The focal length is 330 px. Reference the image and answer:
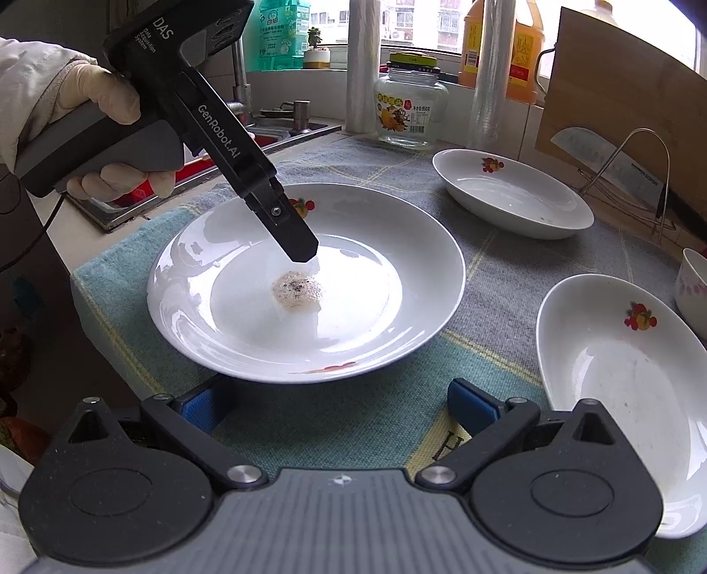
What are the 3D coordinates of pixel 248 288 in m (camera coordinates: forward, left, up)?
(0.196, 0.057, 0.009)

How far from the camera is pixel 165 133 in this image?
16.1cm

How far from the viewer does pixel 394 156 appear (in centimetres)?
40.4

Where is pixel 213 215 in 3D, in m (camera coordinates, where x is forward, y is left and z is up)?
(0.219, 0.093, 0.063)

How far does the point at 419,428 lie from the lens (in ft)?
0.453

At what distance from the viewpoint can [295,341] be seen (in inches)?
6.64

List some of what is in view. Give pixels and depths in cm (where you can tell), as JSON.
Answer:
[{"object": "glass jar", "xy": [411, 111]}, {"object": "cutting board", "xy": [619, 111]}, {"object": "sink", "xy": [274, 128], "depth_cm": 56.1}]

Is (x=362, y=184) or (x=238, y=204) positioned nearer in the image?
(x=238, y=204)

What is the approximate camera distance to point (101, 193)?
0.533 feet

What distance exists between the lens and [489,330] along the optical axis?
18.3cm

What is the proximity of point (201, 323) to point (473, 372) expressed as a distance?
14.6 cm

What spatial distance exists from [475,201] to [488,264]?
5.7 centimetres

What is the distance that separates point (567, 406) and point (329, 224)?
19.9 centimetres

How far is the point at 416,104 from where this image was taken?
39.6 centimetres

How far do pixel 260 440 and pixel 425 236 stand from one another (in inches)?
6.09

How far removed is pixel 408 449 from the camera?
0.428ft

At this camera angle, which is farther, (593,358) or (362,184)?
(362,184)

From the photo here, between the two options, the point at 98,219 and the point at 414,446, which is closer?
the point at 414,446
